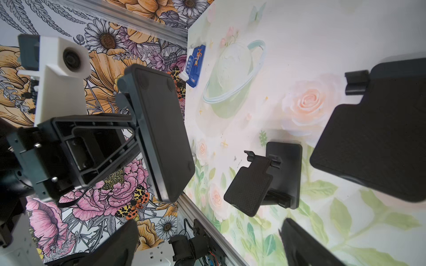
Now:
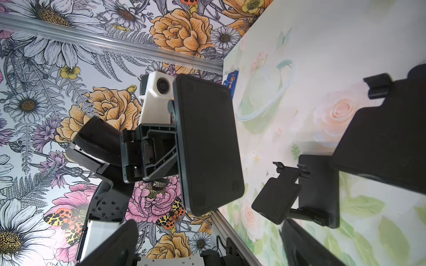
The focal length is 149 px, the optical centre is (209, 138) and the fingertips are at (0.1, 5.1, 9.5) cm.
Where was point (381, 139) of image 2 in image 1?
[359, 140]
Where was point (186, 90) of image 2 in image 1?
[143, 83]
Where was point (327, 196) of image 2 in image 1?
[290, 181]
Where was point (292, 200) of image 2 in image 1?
[264, 191]
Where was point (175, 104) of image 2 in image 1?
[133, 101]
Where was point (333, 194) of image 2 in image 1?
[295, 179]
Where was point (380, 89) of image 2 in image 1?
[357, 85]
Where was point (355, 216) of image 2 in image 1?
[312, 198]
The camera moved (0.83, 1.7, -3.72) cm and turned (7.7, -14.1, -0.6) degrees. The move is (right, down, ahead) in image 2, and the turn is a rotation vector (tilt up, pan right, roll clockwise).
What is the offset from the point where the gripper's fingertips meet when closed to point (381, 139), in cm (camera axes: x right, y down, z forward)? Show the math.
In image 1: (359, 140)
Lens distortion: small
With the camera's turn undone = (359, 140) rotated by (-7.7, 14.1, 0.6) degrees = (463, 167)
Disparity in x = 463 − 381 = 82 px
Pixels from centre = 463 − 209 = 254 px
Depth = (focal length × move right − pixels from centre × move ahead) / disparity = (149 × 0.83 − 254 × (-3.72)) / 82 = (123.67 − (-944.88)) / 82 = 1068.55 / 82 = 13.0 cm
Right of the camera = (x − centre x) × depth / focal length = (381 − 209) × 13.0 / 149 = 15.0 cm
Down from the camera = (y − centre y) × depth / focal length = (139 − 138) × 13.0 / 149 = 0.1 cm
From the fingertips = (right, down, depth) − fingertips = (15.0, 0.1, 13.0) − (0.1, 5.1, 9.5) = (14.9, -5.0, 3.5) cm
Between the fingers? no
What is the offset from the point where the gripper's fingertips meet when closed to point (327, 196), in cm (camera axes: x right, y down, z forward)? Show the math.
In image 1: (290, 181)
Lens distortion: small
With the camera's turn undone = (290, 181) rotated by (-7.7, 14.1, 0.6) degrees = (353, 217)
Disparity in x = 353 − 327 = 26 px
Pixels from centre = 353 − 209 = 144 px
Depth = (focal length × move right − pixels from centre × move ahead) / disparity = (149 × 0.83 − 144 × (-3.72)) / 26 = (123.67 − (-535.68)) / 26 = 659.35 / 26 = 25.4 cm
Right of the camera ≈ 20.3 cm
Down from the camera ≈ 9.2 cm
From the fingertips = (right, down, depth) − fingertips = (20.3, 9.2, 25.4) − (0.1, 5.1, 9.5) = (20.2, 4.1, 15.9) cm
Between the fingers? no
